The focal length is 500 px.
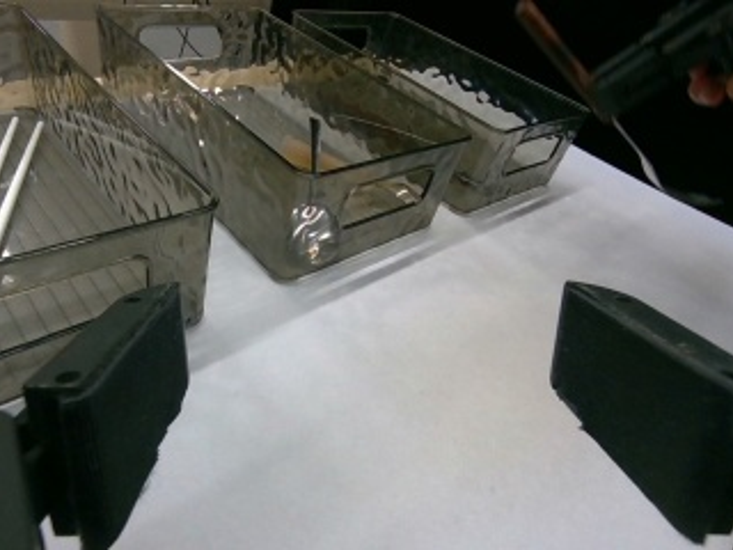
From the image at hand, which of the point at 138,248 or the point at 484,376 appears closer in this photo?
the point at 138,248

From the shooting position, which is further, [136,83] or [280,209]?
[136,83]

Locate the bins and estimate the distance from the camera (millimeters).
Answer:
(328, 150), 439 millimeters

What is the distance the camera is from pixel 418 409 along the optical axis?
0.255 metres

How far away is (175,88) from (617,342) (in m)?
0.307

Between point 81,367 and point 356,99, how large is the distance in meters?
0.380

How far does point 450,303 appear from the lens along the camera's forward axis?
326 millimetres

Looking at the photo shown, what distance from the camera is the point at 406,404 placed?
0.255 metres

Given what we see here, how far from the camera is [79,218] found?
289 millimetres

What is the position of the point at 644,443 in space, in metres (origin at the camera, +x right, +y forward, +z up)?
(0.045, 0.083, -0.027)

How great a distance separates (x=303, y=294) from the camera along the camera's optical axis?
296mm

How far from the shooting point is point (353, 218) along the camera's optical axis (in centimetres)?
36.3

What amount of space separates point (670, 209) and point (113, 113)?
0.537 m

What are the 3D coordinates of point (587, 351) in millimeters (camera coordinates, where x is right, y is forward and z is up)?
(40, 94, -14)

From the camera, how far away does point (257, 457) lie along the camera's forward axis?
0.695 ft

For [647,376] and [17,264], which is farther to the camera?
[17,264]

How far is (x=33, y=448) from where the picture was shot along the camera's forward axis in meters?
0.059

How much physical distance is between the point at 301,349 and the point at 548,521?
141mm
